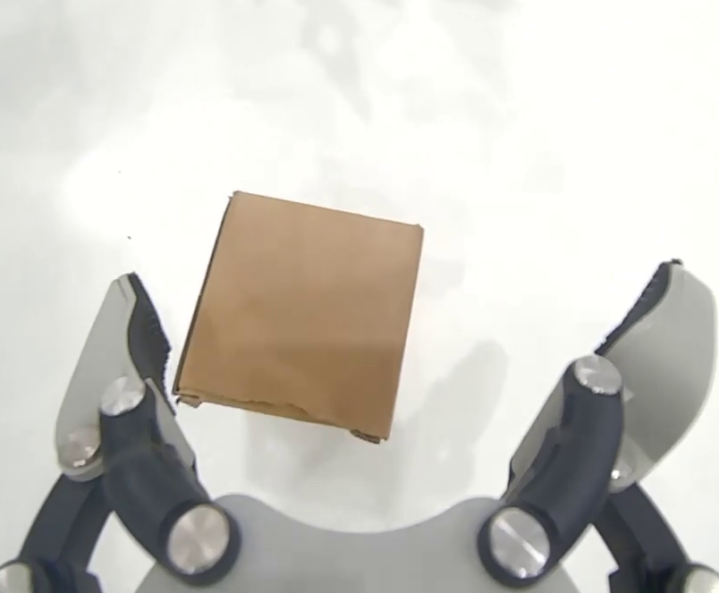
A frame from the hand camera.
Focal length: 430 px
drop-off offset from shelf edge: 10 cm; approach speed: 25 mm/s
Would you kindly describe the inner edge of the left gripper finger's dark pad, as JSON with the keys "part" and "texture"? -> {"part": "inner edge of left finger pad", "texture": "ridged"}
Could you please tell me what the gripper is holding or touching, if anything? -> Nothing
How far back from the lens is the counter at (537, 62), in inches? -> 9.6 inches
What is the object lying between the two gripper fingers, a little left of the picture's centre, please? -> A brown cardboard box
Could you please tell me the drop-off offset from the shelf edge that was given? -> 10 cm
